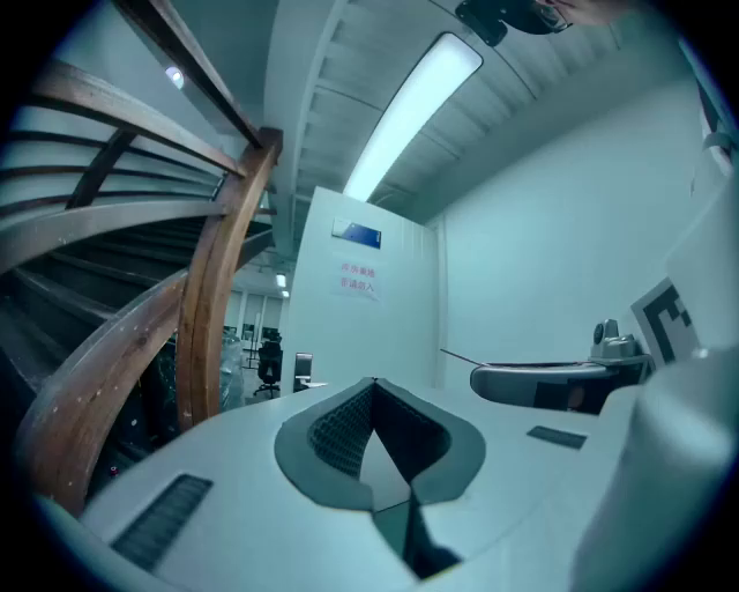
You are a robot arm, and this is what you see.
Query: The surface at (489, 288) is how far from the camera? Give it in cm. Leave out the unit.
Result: 79.1
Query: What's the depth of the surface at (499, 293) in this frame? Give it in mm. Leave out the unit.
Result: 739
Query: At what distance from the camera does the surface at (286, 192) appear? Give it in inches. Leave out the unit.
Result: 50.6
